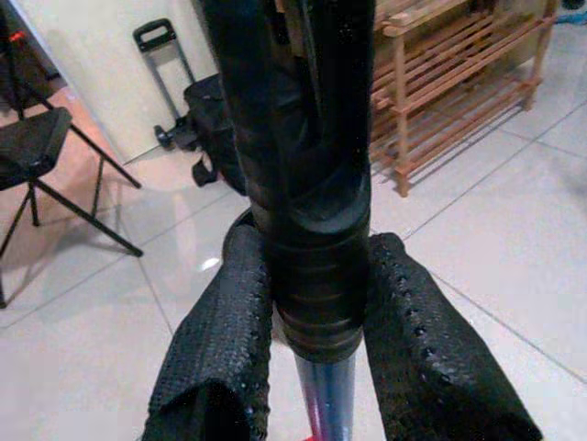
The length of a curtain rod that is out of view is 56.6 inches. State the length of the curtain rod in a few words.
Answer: 56.6 inches
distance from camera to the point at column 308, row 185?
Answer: 68 mm
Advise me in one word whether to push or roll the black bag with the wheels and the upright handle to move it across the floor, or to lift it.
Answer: Roll
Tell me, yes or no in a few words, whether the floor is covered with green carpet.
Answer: No, it's light tile.
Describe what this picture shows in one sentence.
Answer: Two black textured gripper fingers hold a dark pole-like object above a light tiled floor, with a wooden slatted rack, a black wheeled bag and a dark chair in the background.
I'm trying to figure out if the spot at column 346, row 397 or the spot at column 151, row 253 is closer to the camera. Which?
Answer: the spot at column 346, row 397
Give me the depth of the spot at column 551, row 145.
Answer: 986 mm
